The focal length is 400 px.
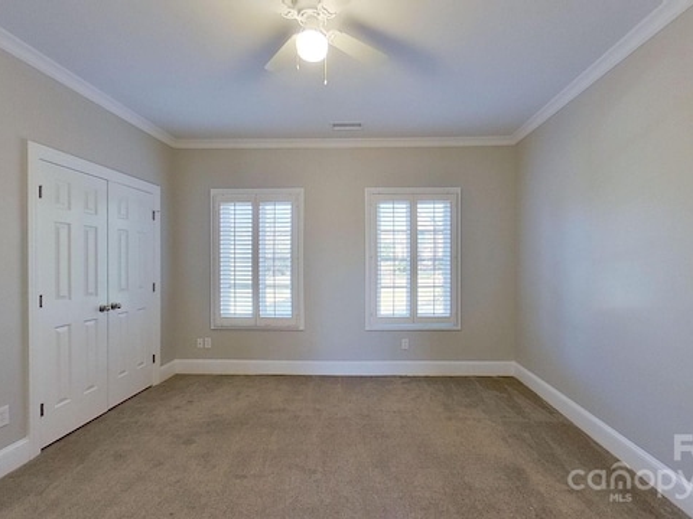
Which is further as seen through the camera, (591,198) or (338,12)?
(591,198)

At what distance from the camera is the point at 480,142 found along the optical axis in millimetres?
4490

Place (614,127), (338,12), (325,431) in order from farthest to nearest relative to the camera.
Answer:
(325,431) → (614,127) → (338,12)

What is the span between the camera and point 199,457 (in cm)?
275

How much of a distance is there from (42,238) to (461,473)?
3.25 m

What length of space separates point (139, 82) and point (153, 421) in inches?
108

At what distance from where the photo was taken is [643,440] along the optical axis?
2.36 meters

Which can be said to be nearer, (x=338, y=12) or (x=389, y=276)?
(x=338, y=12)

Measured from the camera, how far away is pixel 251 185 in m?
4.66

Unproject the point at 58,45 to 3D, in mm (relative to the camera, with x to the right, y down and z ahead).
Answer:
(-1865, -1394, 2644)

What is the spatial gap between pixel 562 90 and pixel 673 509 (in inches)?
117

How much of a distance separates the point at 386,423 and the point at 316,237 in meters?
2.22

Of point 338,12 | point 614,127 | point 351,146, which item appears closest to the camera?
point 338,12

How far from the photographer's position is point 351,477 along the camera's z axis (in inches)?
97.0

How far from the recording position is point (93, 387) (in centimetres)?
340

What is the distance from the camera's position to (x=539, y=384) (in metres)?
3.86

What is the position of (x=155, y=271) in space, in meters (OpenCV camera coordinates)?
(-2.04, 0.13, 4.31)

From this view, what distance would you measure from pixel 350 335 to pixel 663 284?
3.08 m

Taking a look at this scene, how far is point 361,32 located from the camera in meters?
2.41

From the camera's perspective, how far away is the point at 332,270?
15.2ft

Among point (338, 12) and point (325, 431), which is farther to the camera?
point (325, 431)

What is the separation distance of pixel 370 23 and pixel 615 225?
209 cm

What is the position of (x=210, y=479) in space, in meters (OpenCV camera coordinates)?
(-0.84, 1.36, 2.48)
